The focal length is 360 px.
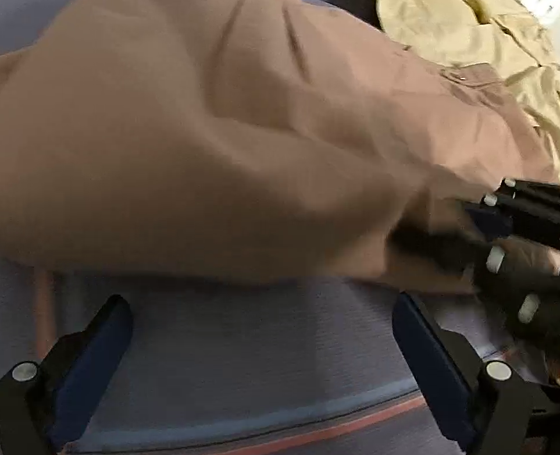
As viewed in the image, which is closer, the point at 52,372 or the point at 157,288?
the point at 52,372

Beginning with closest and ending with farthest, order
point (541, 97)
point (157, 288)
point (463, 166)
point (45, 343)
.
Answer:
point (45, 343) → point (157, 288) → point (463, 166) → point (541, 97)

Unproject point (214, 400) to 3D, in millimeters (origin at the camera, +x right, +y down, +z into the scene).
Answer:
(-21, 60, 111)

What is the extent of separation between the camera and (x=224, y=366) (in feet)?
0.39

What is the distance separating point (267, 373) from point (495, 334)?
161 mm

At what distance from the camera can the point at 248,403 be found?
4.53 inches

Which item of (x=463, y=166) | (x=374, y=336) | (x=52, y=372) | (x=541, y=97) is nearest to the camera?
(x=52, y=372)

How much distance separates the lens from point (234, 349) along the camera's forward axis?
12.4 centimetres

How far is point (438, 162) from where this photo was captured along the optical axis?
0.22m

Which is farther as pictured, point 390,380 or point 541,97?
point 541,97

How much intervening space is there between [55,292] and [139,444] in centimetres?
5.8

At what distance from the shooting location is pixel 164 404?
0.336 feet

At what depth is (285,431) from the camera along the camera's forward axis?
11.4 cm

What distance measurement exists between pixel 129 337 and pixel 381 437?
0.11 m

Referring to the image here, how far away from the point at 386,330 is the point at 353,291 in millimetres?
25

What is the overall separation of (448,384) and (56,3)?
0.30m

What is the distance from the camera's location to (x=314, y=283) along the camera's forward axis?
0.507ft

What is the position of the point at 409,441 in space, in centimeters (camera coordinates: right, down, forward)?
(5.8, 9.6, 13.1)

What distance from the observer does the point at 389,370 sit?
0.481ft

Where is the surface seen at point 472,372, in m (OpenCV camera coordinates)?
(0.048, 0.037, 0.074)

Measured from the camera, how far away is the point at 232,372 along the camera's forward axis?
0.390 feet

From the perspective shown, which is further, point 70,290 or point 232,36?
point 232,36

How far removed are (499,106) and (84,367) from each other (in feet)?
1.32
